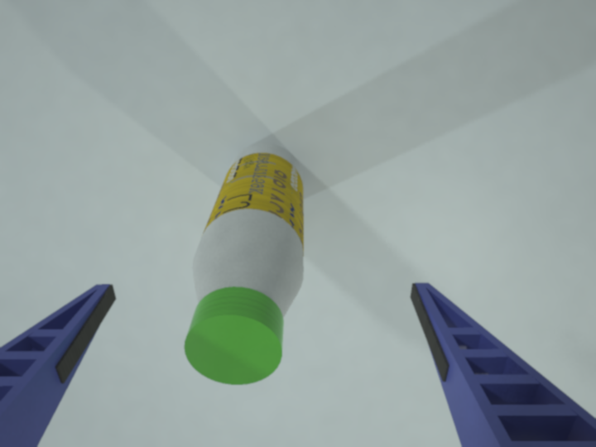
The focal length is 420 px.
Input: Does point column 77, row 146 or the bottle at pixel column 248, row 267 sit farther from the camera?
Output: point column 77, row 146
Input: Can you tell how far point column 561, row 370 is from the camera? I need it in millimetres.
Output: 318 mm
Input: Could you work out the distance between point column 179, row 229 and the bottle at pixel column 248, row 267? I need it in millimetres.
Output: 133 mm
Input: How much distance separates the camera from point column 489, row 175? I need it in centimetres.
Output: 23.9 cm
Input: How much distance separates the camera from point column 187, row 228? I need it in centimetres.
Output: 25.9 cm
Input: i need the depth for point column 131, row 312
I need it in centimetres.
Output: 29.3 cm
